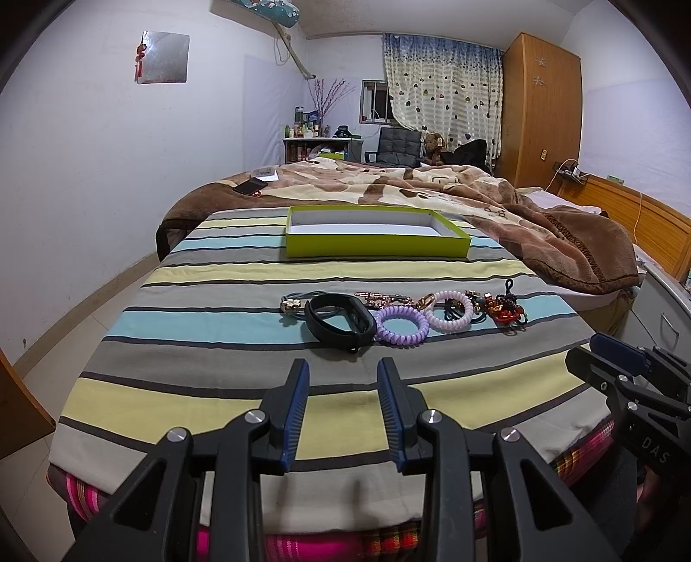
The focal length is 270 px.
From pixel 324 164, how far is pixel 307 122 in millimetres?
1442

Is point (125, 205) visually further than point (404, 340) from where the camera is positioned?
Yes

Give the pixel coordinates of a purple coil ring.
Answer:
(401, 327)

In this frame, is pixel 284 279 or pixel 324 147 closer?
pixel 284 279

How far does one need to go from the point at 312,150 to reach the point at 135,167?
1.91 m

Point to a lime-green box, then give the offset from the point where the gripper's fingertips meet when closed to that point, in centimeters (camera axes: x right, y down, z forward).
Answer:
(377,245), offset (5.0, -10.5, 22.6)

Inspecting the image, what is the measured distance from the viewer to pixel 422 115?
2.17 m

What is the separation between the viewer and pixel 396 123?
7.693 feet

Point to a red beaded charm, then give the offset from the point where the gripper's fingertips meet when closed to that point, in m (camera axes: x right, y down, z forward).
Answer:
[503,308], offset (0.178, -0.023, 0.122)

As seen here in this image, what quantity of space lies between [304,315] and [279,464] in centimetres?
16.6

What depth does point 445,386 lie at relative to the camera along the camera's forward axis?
177mm

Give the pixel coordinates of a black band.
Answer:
(339, 321)

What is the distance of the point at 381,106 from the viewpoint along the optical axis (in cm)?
231.2

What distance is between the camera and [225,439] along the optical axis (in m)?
0.06

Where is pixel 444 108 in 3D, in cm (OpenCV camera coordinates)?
(105.3, -192.3, 206.0)

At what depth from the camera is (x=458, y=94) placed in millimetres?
1922

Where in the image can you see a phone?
(250, 187)

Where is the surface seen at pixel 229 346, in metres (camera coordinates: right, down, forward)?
(-0.094, 0.041, 0.207)

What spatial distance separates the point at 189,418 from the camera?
14.3cm

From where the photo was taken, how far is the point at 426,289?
0.972 feet

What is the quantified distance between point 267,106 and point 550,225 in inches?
95.92

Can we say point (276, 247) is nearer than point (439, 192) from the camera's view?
Yes

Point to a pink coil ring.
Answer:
(451,310)
